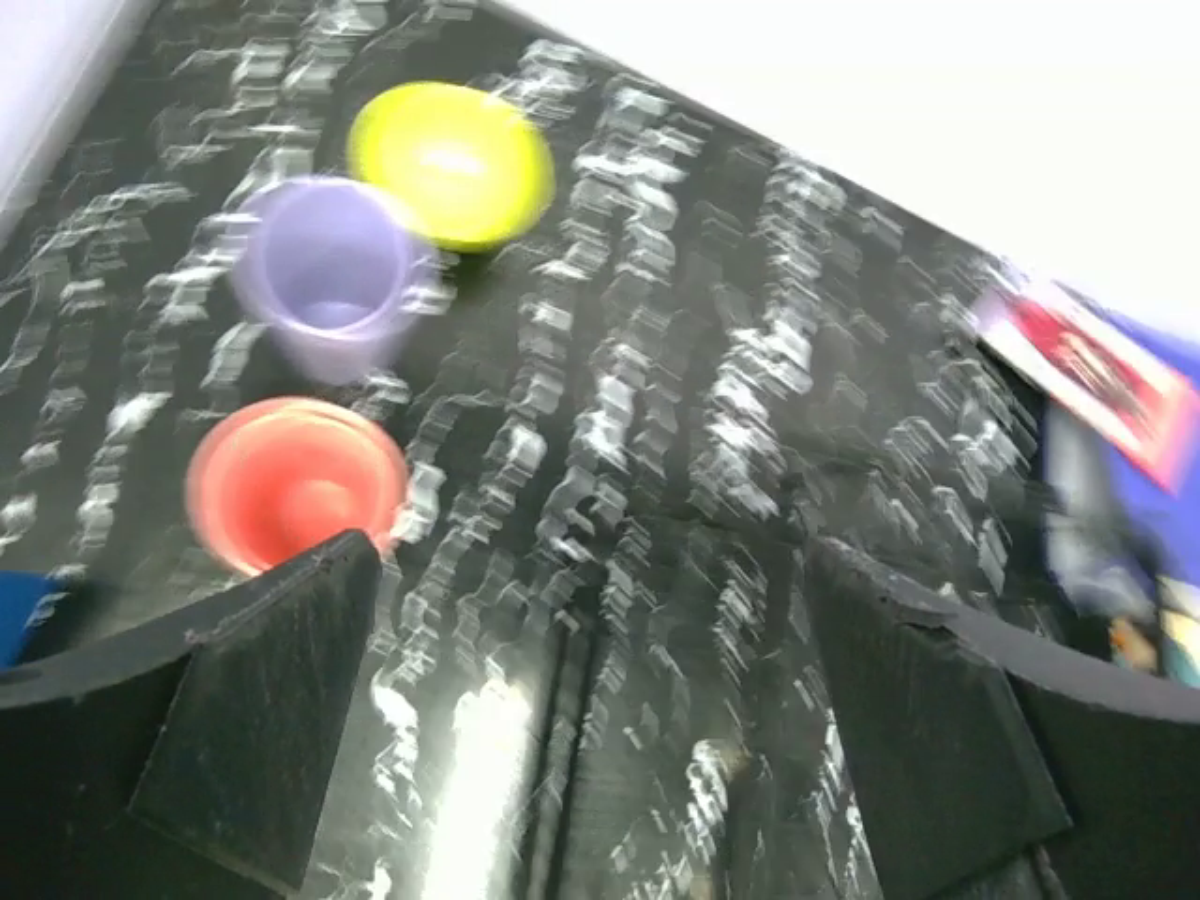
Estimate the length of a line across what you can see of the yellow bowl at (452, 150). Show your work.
Actual size ≈ 13.3 cm
Edge pixels: (381, 96), (532, 224)
Size in the image = sqrt((532 - 381)^2 + (224 - 96)^2) = 198 px
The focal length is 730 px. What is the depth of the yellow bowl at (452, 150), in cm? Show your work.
Depth = focal length * actual size / size in the image = 730 * 13.3 / 198 = 49.0 cm
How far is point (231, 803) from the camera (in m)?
0.089
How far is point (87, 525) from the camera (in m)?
0.418
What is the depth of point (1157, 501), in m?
0.607
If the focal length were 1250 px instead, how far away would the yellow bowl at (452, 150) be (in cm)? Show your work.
Depth = focal length * actual size / size in the image = 1250 * 13.3 / 198 = 84.0 cm
